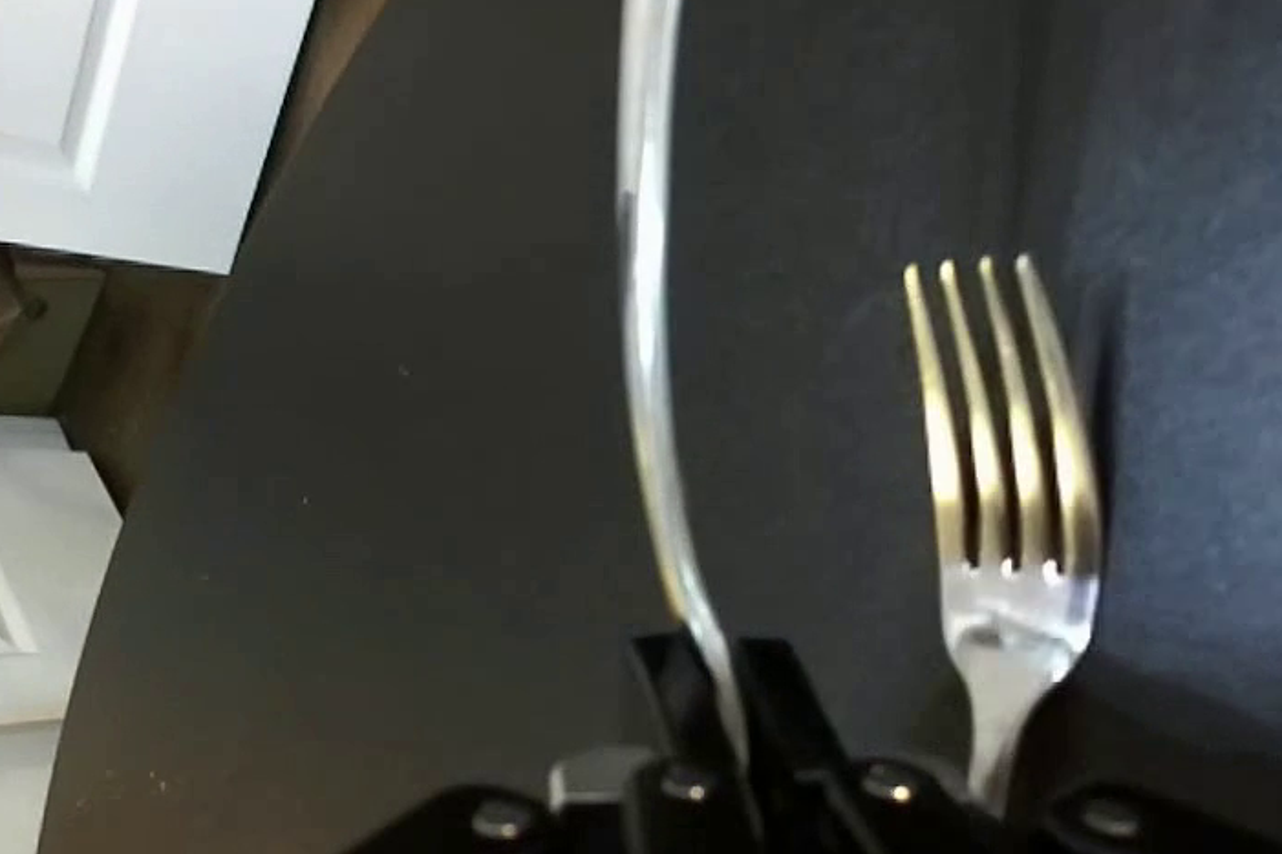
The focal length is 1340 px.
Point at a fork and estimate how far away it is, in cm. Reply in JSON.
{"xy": [1021, 542], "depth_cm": 20.2}
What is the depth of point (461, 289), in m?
0.29
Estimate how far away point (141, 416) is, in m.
1.90
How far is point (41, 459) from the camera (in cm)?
195.5
